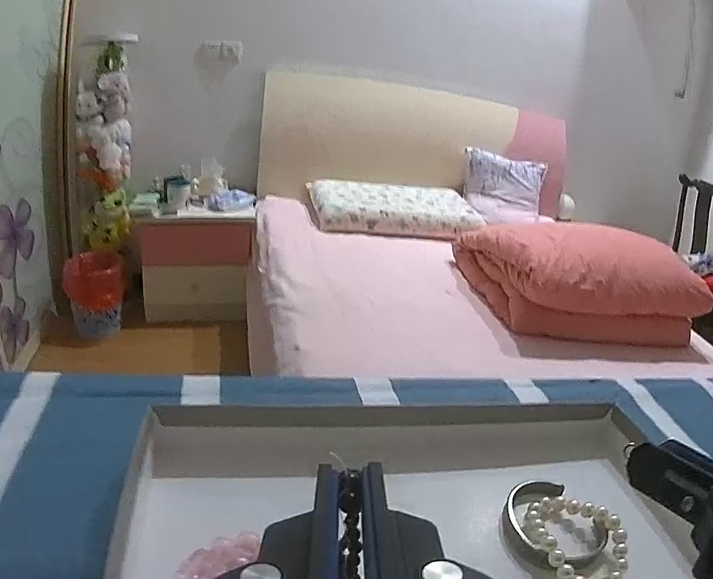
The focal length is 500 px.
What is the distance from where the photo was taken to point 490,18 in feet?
6.706

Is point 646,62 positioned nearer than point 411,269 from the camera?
No

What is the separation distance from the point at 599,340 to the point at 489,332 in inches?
12.72

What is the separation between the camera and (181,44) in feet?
5.986

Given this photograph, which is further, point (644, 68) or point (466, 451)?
point (644, 68)

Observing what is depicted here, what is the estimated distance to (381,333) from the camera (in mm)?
1133

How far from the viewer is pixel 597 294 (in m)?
1.158

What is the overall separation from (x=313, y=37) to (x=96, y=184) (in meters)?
1.088

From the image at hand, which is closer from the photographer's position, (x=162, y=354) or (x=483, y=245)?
(x=483, y=245)

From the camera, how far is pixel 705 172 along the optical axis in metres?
2.493

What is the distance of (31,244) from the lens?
1.588 meters

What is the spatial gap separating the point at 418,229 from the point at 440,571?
1790 mm

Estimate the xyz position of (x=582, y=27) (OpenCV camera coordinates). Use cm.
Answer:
(115.2, -140.1, 212.9)

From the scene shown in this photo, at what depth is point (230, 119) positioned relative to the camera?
1.996 meters

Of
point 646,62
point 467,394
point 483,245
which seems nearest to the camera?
point 467,394

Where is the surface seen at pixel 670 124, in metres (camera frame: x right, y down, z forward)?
(1.860, -1.055, 2.436)

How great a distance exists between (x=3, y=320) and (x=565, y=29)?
8.997 feet

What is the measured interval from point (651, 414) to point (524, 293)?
84.2 centimetres

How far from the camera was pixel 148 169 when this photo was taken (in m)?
1.986

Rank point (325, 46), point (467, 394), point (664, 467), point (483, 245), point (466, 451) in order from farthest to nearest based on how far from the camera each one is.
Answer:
1. point (325, 46)
2. point (483, 245)
3. point (467, 394)
4. point (466, 451)
5. point (664, 467)

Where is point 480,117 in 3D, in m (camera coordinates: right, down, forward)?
(0.566, -0.806, 2.155)

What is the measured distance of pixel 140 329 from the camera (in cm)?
184.6

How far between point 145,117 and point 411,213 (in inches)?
46.72
